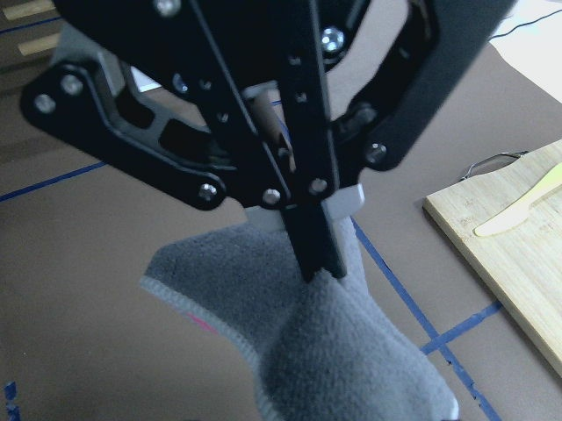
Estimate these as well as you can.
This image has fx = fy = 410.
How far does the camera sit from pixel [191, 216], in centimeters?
50.1
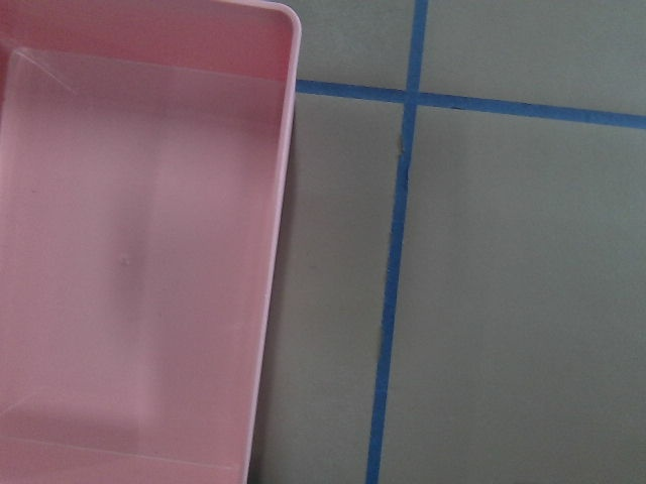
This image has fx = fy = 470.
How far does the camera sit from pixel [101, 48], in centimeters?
34.6
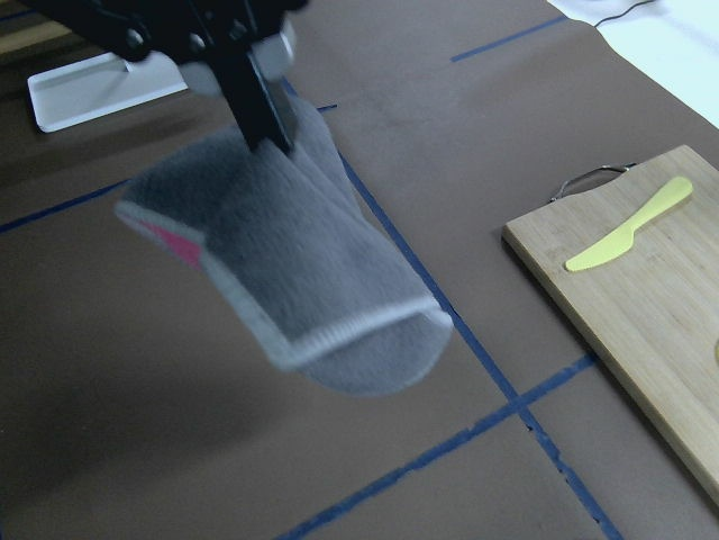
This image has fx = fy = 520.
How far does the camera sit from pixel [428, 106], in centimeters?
62.4
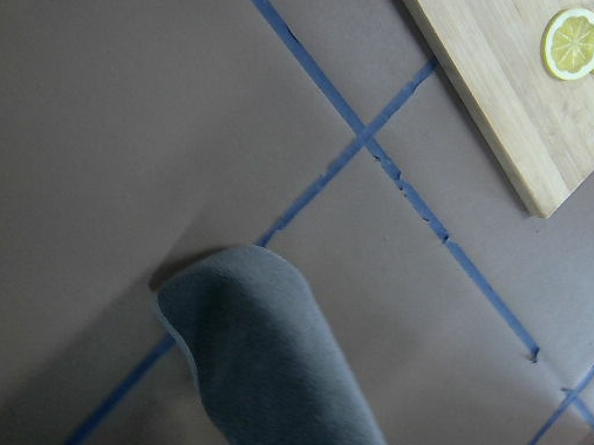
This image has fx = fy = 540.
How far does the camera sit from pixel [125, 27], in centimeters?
34.6
